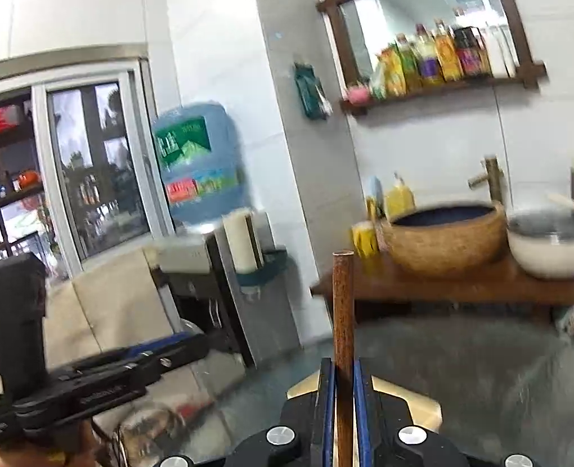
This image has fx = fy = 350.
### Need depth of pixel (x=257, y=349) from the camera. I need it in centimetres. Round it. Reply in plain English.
The distance from the camera to pixel (x=257, y=349) is 114 centimetres.

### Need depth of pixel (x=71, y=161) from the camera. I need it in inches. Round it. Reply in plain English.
The camera is separated from pixel (x=71, y=161) by 42 inches.

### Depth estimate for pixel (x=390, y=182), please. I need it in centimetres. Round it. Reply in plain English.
Relative to the camera, pixel (x=390, y=182) sits at a depth of 132 centimetres.

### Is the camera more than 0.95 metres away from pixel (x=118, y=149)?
Yes

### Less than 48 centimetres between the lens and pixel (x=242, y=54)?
No

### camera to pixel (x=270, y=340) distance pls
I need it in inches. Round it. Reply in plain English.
Measured from the camera, pixel (x=270, y=340) is 47 inches away.

